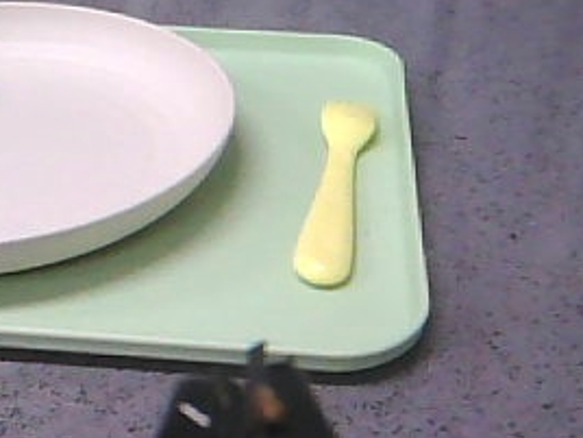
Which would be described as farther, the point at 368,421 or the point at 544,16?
the point at 544,16

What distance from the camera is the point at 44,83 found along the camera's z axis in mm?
534

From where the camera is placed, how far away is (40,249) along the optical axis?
37.5cm

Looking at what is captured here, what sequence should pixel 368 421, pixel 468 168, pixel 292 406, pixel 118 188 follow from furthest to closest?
pixel 468 168 > pixel 118 188 > pixel 368 421 > pixel 292 406

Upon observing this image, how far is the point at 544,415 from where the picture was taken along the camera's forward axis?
1.169ft

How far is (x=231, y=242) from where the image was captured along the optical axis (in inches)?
16.79

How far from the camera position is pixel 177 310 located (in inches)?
15.30

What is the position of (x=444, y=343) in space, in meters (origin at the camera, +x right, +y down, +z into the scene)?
(0.054, 0.043, 0.385)

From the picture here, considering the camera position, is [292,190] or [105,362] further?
[292,190]

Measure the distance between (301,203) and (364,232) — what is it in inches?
1.30

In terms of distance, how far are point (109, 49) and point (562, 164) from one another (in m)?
0.228

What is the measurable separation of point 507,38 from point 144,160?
25.0 centimetres

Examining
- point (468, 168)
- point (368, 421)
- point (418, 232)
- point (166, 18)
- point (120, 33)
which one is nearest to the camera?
point (368, 421)

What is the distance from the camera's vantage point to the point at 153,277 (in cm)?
40.4

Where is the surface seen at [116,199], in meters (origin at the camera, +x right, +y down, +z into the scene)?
(-0.074, -0.008, 0.449)

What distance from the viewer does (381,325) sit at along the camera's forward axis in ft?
1.262

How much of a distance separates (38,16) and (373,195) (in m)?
0.212

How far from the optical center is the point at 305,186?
466mm

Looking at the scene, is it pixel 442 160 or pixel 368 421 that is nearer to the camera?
pixel 368 421

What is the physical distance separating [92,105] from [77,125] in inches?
0.84

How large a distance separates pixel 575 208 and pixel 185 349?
19.6 centimetres

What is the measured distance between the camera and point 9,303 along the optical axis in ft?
1.266

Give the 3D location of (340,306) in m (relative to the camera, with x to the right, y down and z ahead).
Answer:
(0.018, 0.032, 0.395)
